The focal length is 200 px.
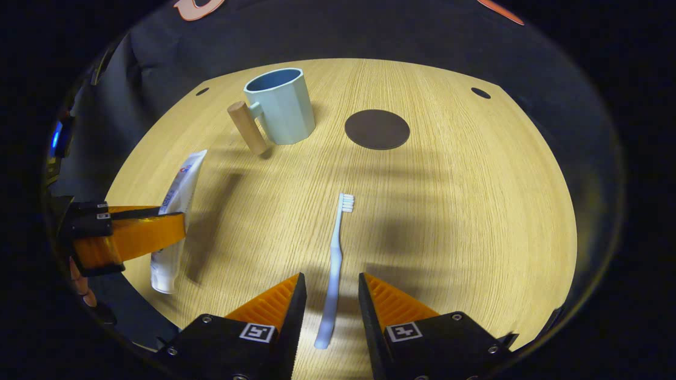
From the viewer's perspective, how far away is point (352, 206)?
205 mm

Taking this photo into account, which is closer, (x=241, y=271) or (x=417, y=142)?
(x=241, y=271)

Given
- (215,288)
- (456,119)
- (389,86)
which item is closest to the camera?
(215,288)

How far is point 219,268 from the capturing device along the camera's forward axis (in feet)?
0.580

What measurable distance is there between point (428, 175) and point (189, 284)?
341 millimetres

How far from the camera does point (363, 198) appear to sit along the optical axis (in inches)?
8.33

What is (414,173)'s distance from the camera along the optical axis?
0.224m

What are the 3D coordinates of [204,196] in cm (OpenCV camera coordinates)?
(-19.3, 1.0, 23.4)

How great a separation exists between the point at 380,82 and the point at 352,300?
1.423ft

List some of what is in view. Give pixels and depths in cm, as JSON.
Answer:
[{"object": "brush", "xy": [335, 261], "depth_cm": 17.2}]

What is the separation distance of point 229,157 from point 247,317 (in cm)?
26.5

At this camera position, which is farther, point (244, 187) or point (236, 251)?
point (244, 187)

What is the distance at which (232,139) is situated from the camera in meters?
0.289

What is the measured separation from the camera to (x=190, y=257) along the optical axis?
18.4cm

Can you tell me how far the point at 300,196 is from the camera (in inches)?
8.63

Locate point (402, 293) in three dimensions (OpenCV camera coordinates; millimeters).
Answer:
(43, 76, 106)

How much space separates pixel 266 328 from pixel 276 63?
27.99 inches

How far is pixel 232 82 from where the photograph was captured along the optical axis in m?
0.455
